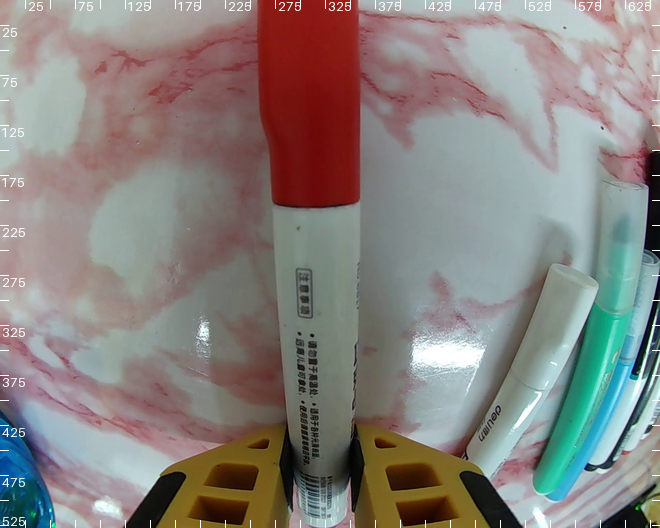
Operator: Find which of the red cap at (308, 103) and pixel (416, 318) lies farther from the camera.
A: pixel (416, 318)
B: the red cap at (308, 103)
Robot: A
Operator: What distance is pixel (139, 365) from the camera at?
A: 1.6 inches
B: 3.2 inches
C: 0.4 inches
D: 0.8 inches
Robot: B
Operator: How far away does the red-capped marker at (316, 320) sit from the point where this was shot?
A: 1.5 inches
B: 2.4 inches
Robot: B
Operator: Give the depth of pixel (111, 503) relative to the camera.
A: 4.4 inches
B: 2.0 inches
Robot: A
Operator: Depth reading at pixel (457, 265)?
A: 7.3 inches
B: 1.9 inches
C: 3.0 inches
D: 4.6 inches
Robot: C
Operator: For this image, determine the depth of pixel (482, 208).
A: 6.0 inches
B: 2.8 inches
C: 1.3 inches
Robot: B
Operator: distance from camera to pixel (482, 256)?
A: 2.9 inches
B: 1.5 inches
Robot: A
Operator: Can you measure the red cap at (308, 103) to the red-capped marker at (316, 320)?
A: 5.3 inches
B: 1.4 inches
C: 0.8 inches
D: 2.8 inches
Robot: B
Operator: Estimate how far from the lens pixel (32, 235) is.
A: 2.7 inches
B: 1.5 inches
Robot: A
